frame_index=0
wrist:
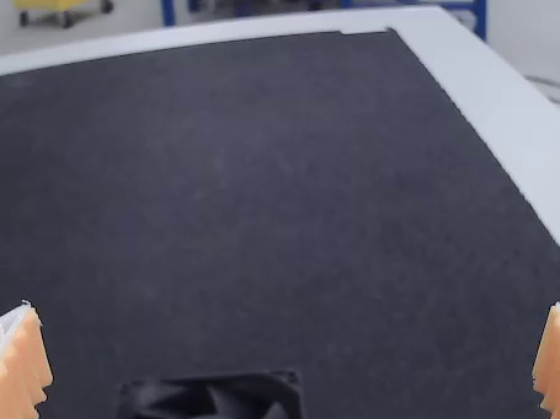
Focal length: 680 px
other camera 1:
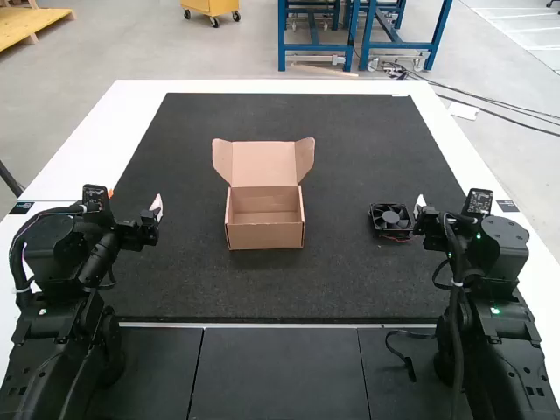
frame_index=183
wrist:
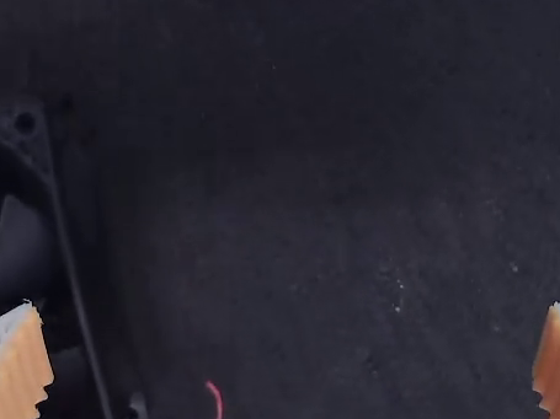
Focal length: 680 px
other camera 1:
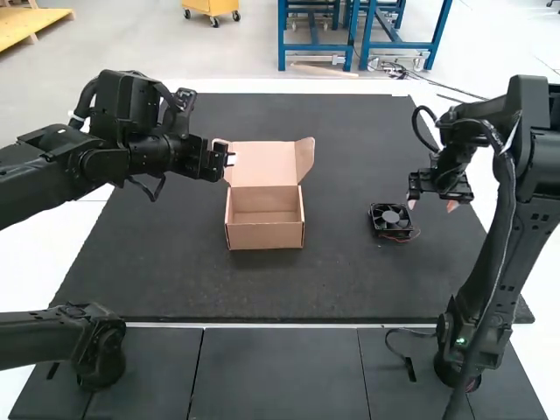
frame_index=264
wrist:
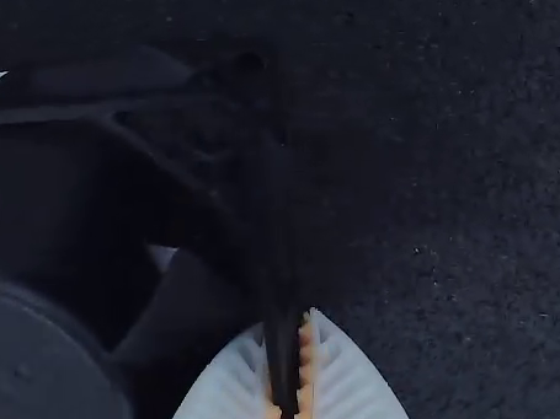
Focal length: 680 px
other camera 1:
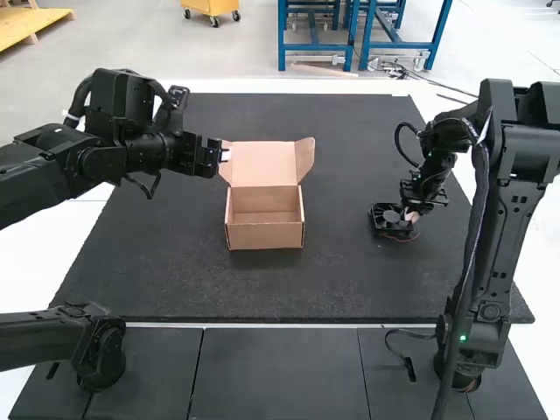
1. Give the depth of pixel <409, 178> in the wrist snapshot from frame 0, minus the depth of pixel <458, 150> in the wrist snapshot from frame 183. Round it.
0.40m
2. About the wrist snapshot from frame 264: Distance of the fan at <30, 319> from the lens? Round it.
About 0.09m
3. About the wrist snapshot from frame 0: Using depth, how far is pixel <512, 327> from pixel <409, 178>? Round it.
About 0.20m
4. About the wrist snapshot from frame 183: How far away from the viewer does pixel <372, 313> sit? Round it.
About 0.17m
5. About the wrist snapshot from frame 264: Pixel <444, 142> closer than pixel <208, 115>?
No
